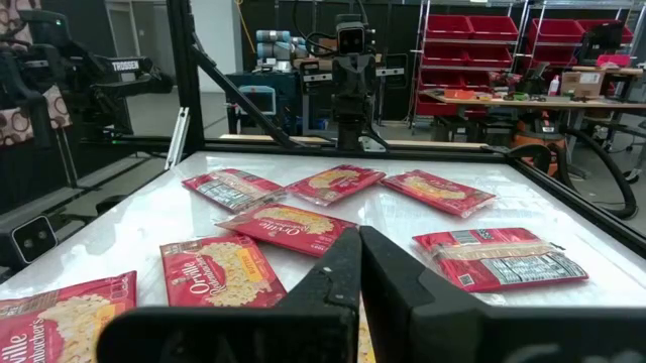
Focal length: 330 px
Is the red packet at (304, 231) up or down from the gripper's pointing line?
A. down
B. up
A. down
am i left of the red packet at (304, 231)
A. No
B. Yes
A. No
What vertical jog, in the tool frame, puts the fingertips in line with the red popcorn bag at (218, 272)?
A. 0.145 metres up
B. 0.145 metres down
B. 0.145 metres down
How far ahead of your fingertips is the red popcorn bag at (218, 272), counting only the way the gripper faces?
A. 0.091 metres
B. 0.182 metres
B. 0.182 metres
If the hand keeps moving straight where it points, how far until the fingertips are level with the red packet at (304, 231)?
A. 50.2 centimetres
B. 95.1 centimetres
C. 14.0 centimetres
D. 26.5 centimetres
D. 26.5 centimetres
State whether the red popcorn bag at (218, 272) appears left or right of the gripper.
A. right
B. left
B. left
